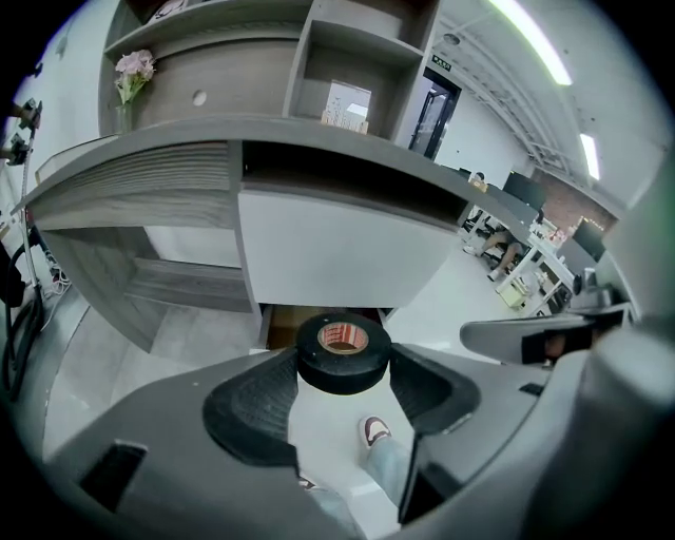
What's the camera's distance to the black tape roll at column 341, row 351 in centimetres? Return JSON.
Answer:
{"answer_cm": 10.7}
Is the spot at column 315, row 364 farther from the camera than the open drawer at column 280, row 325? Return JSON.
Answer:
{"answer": false}
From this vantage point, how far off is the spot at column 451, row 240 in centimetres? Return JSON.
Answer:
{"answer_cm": 13.6}
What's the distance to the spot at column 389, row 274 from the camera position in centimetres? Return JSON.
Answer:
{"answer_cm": 15.5}
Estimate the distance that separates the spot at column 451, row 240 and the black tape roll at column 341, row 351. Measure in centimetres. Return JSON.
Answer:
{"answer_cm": 14.2}
